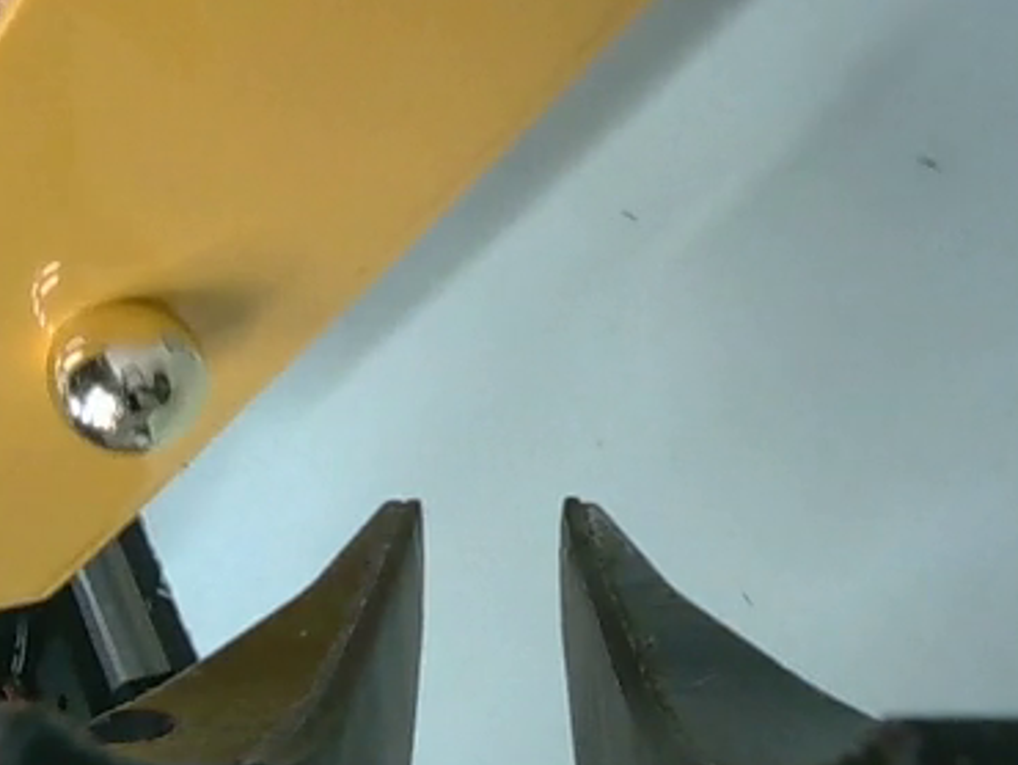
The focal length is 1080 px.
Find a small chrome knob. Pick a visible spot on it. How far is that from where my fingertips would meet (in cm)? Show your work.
Where the fingertips would meet: pixel (491, 523), depth ≈ 14.9 cm
Small chrome knob: pixel (130, 372), depth ≈ 15.7 cm
Ahead = object depth − fingertip depth = 15.7 − 14.9 = 0.8 cm
Right of the fingertips ≈ -5.3 cm
Down from the fingertips ≈ -2.1 cm
Distance = √(ahead² + right² + down²) = √(0.8² + (-5.3)² + (-2.1)²) = 5.8 cm
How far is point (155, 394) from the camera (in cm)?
15.9
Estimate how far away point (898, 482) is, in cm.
22.5
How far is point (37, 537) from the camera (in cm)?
20.0
